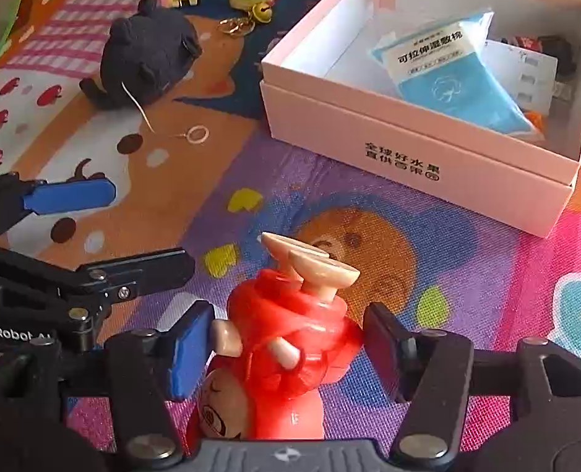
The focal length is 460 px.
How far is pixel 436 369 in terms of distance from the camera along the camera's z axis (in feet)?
0.267

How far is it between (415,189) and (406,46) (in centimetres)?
10.0

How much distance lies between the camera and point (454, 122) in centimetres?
22.7

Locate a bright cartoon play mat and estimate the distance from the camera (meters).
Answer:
(404,229), 0.276 meters

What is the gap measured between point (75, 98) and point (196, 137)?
0.156 meters

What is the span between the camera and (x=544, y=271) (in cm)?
24.5

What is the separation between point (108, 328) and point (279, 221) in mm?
128

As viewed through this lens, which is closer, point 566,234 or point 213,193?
point 566,234

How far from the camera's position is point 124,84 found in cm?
33.0

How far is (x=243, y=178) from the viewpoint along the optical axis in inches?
12.32

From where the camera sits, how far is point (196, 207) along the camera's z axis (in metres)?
0.306

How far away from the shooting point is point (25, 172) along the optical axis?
353 millimetres

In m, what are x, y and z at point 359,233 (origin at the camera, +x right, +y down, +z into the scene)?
(0.042, -0.001, 0.279)

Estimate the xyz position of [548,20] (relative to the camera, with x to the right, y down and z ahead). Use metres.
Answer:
(0.219, -0.177, 0.311)

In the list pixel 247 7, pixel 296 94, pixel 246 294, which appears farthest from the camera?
pixel 247 7

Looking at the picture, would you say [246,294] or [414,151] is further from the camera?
[414,151]

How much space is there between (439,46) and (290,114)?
11.0 cm

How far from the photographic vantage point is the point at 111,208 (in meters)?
0.317
